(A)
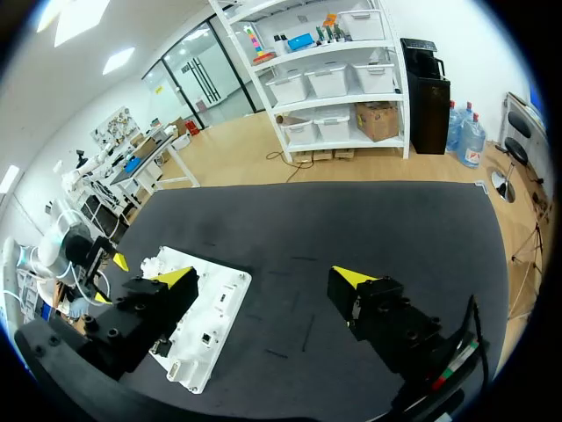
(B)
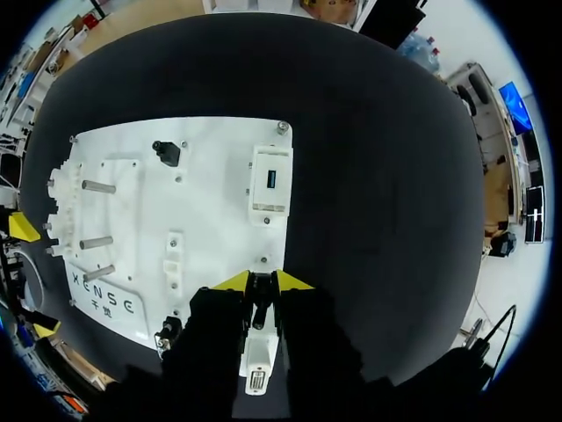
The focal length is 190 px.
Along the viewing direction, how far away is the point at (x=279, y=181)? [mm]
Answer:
Along the camera's viewing axis, the point at (x=279, y=181) is 128 millimeters out.
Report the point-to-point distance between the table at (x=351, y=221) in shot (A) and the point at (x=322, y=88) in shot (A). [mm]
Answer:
The table at (x=351, y=221) in shot (A) and the point at (x=322, y=88) in shot (A) are 1231 millimeters apart.
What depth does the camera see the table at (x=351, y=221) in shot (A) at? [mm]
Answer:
The distance from the camera to the table at (x=351, y=221) in shot (A) is 300 millimeters.
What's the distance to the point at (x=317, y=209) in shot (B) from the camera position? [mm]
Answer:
From the lens, the point at (x=317, y=209) in shot (B) is about 157 millimeters away.
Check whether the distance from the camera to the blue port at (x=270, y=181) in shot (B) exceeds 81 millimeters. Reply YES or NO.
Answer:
YES
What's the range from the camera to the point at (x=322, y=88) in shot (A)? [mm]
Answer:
In camera coordinates, the point at (x=322, y=88) in shot (A) has a depth of 1129 millimeters.
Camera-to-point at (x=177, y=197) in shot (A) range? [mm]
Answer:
In camera coordinates, the point at (x=177, y=197) in shot (A) has a depth of 622 millimeters.
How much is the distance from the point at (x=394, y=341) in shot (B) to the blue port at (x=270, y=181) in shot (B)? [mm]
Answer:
The distance separating the point at (x=394, y=341) in shot (B) and the blue port at (x=270, y=181) in shot (B) is roughly 258 millimeters.
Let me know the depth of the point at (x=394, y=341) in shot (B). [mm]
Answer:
Measured from the camera, the point at (x=394, y=341) in shot (B) is 156 millimeters away.
